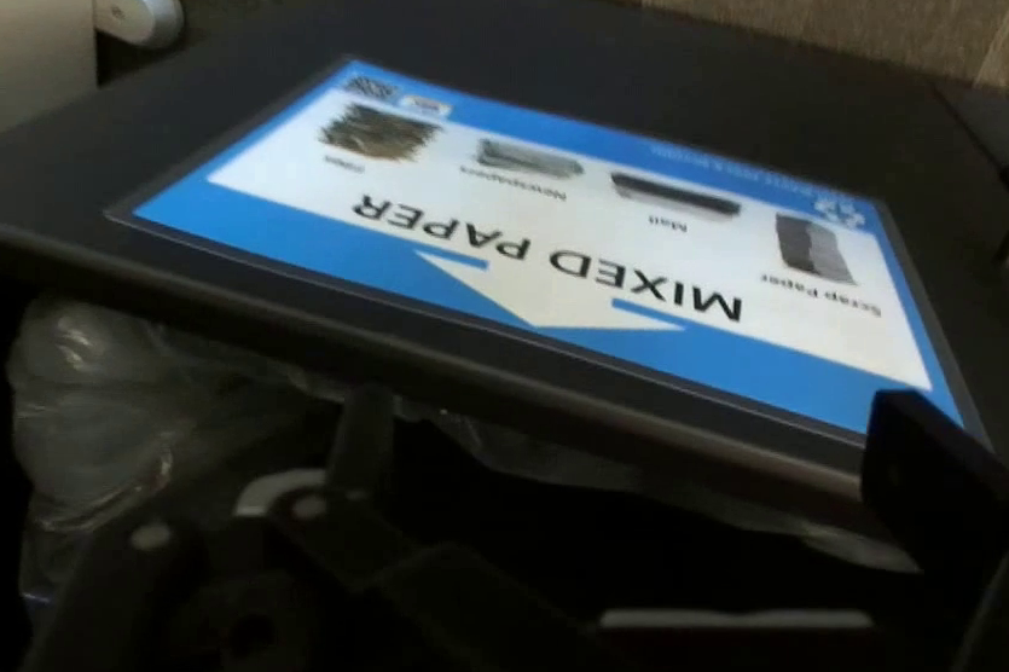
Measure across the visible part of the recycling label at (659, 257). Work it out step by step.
Physical size ≈ 28.1 cm
Edges: (238, 138), (926, 333)
Size in the image = √((926 − 238)² + (333 − 138)²) = 715 px
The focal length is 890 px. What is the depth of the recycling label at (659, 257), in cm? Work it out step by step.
Distance = focal length × physical size ÷ size in the image = 890 × 28.1 ÷ 715 = 35.0 cm
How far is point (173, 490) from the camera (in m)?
0.41
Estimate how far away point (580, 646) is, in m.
0.08
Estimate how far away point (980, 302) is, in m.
0.37
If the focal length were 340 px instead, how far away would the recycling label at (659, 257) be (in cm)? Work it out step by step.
Distance = focal length × physical size ÷ size in the image = 340 × 28.1 ÷ 715 = 13.4 cm
